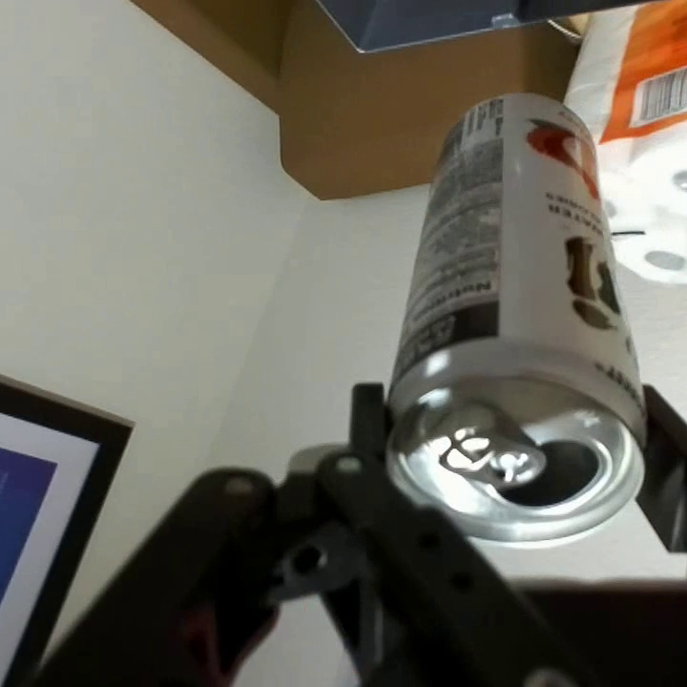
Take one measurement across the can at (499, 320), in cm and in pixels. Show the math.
Physical span ≈ 5.2 cm
Edges: (403, 322), (625, 318)
Span in pixels = √((625 - 403)² + (322 - 318)²) = 222 px
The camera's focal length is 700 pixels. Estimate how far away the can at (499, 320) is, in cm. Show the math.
Depth = focal length × physical span / span in pixels = 700 × 5.2 / 222 = 16.4 cm
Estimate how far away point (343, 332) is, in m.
1.226
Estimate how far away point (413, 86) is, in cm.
104.6
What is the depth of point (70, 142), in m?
1.153
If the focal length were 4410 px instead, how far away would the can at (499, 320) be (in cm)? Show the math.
Depth = focal length × physical span / span in pixels = 4410 × 5.2 / 222 = 103.3 cm
